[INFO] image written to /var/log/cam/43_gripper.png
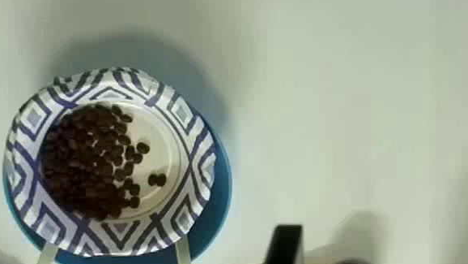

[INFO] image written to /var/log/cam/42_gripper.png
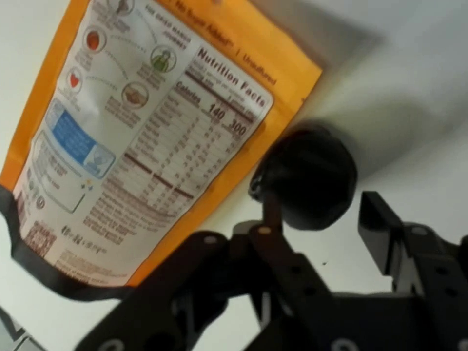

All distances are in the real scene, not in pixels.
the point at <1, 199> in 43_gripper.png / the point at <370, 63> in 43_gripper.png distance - 14.0 inches
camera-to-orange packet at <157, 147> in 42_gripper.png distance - 8.2 inches
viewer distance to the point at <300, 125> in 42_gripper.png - 8.4 inches
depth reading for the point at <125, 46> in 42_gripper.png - 8.0 inches
